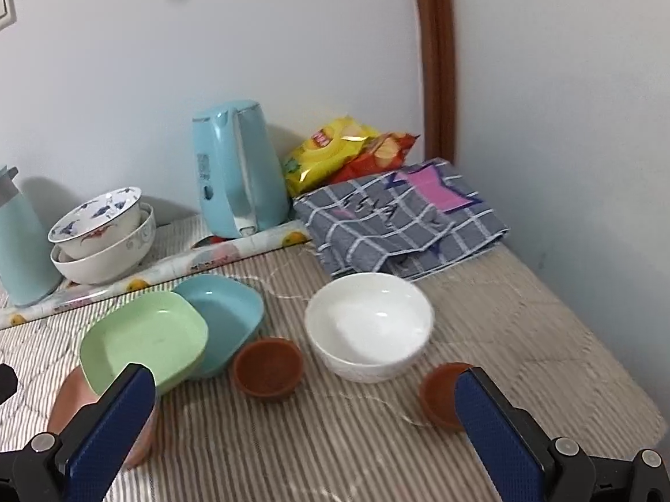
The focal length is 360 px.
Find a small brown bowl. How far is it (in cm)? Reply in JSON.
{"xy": [267, 369], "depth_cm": 35.8}
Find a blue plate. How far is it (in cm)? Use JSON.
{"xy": [232, 309], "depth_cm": 43.2}
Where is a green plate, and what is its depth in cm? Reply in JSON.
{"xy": [158, 332], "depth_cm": 37.9}
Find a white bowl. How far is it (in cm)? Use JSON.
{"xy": [369, 322], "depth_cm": 37.5}
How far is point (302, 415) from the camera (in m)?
0.321
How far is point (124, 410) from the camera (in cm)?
8.6
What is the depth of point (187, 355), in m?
0.340
